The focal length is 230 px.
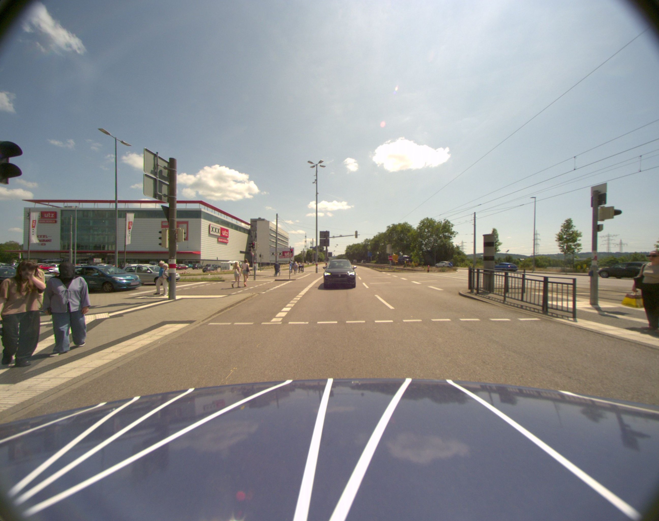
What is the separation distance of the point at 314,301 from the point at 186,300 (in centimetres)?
612

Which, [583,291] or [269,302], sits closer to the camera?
[269,302]

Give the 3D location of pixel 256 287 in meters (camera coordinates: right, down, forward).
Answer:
(-4.74, 1.57, 14.75)

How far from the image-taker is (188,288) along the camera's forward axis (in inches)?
581

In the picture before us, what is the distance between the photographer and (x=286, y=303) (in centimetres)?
929

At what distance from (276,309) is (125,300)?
8.02 m

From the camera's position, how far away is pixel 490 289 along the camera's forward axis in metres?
9.73

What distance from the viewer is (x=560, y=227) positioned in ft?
117

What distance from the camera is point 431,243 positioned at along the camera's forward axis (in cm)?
7026

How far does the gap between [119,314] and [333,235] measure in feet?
100

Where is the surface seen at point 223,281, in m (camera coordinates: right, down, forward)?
(-8.50, 1.49, 18.37)

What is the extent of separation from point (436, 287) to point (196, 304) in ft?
38.9

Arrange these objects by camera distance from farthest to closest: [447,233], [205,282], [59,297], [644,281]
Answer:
[447,233], [205,282], [644,281], [59,297]

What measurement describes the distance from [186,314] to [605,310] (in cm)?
1242

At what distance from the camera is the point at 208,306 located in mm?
8448

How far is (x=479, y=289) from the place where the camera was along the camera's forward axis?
9.10 meters

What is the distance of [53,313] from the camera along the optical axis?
13.3ft

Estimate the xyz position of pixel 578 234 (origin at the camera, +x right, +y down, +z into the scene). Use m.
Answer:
(35.76, -4.16, 33.37)

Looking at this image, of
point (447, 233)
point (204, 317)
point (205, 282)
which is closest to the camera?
point (204, 317)

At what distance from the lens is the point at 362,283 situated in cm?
1555

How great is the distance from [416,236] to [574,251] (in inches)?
1546

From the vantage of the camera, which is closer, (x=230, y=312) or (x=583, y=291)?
(x=230, y=312)

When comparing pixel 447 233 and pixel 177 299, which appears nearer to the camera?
pixel 177 299
